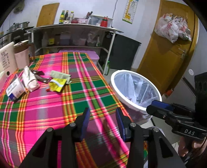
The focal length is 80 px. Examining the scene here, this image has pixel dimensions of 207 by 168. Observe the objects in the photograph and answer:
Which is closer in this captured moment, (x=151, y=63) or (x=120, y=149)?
(x=120, y=149)

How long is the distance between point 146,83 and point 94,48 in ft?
3.623

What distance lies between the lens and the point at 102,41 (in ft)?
3.854

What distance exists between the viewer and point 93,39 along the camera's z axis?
1.030m

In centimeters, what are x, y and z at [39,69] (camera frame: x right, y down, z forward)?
(-27.2, -8.2, 25.6)

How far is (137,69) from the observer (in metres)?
1.633

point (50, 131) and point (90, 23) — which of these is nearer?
point (50, 131)

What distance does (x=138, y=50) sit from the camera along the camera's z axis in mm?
1332

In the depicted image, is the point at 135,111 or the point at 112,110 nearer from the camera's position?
the point at 112,110

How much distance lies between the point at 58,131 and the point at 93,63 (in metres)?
0.352

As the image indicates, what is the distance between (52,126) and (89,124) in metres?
0.083

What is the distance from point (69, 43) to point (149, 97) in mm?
1179

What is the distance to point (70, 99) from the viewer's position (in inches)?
7.76

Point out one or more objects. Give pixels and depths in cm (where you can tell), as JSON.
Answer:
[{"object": "yellow wrapper", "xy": [57, 84], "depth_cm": 18.9}, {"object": "pink cup", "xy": [22, 54]}, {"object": "white bottle", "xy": [7, 57]}, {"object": "small white carton", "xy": [15, 89]}, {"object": "pale green wrapper", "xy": [59, 75], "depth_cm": 23.0}, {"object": "brown wrapper", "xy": [41, 77], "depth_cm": 21.6}]

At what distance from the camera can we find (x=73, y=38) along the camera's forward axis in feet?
3.181

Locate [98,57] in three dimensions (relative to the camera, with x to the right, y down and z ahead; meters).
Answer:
(-0.051, -0.395, 0.947)

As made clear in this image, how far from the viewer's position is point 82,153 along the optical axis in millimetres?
108

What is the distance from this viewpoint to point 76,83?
0.812 feet
